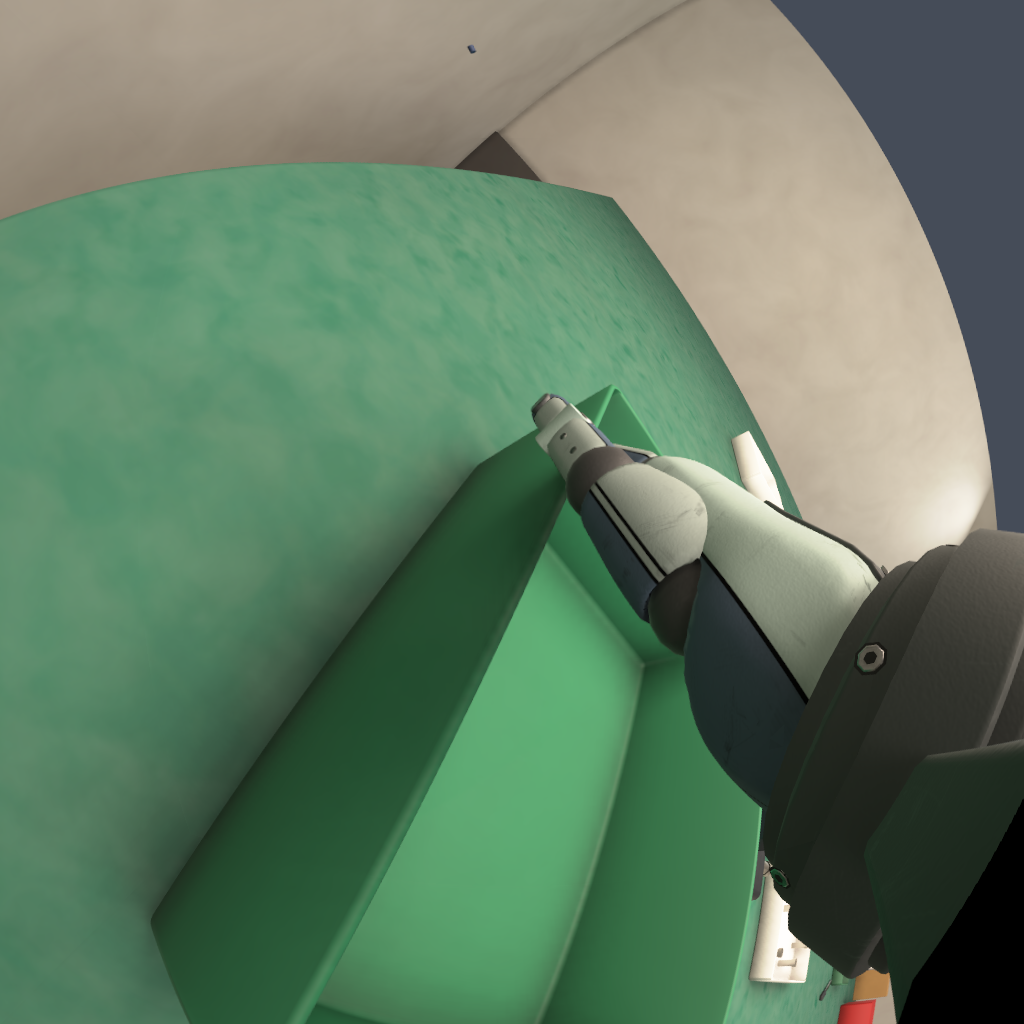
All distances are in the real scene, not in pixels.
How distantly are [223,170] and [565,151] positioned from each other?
254.6cm

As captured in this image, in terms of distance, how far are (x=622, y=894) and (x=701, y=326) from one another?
222.2 cm

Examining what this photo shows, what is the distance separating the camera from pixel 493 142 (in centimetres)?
210.4

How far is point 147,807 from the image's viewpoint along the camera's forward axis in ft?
0.384

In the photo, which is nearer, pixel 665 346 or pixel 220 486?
pixel 220 486

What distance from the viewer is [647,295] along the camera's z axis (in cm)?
119.9

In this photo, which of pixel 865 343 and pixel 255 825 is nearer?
pixel 255 825

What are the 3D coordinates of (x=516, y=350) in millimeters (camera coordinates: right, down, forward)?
(5, -163, 463)

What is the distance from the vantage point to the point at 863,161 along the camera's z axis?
1.510 metres

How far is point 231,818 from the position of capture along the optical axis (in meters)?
0.126

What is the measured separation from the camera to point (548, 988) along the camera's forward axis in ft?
0.625

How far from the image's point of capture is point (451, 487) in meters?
0.316

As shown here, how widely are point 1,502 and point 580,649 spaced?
1.193 feet

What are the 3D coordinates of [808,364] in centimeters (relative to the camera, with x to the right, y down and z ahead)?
(170.9, -85.0, 229.0)

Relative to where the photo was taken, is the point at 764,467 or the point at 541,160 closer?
the point at 764,467

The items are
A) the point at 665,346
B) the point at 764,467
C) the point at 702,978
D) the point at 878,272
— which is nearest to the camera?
the point at 702,978

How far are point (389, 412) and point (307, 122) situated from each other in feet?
5.068

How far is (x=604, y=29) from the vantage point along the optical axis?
55.27 inches

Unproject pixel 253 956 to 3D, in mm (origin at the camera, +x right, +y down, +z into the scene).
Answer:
(-58, 100, 62)

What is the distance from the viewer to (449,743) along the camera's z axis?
0.328 ft

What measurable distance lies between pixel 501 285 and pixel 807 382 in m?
2.588

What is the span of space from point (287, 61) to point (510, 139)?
5.657 feet

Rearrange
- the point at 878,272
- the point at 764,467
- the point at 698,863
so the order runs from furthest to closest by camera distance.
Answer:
the point at 878,272, the point at 764,467, the point at 698,863
